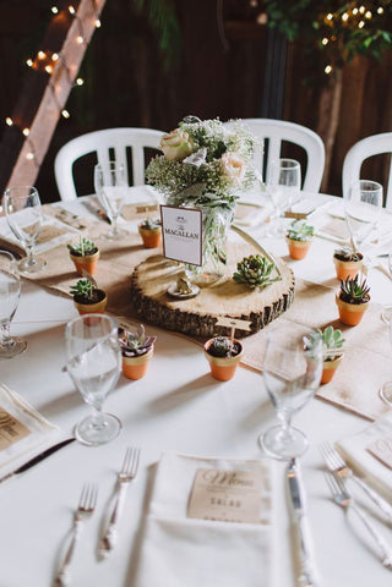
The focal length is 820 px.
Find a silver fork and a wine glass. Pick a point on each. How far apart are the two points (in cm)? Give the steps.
Silver fork: pixel (119, 500), depth ≈ 108.5 cm
Wine glass: pixel (289, 385), depth ≈ 113.0 cm
Offset across the image ≈ 27.4 cm
Depth offset = 113.0 - 108.5 = 4.5 cm
Total distance = sqrt(offset across the image^2 + depth offset^2) = sqrt(27.4^2 + 4.5^2) = 27.8 cm
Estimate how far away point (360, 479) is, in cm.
112.1
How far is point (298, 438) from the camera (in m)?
1.183
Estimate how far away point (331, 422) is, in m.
1.215
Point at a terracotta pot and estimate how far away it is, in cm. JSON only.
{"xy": [223, 362], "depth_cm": 128.1}
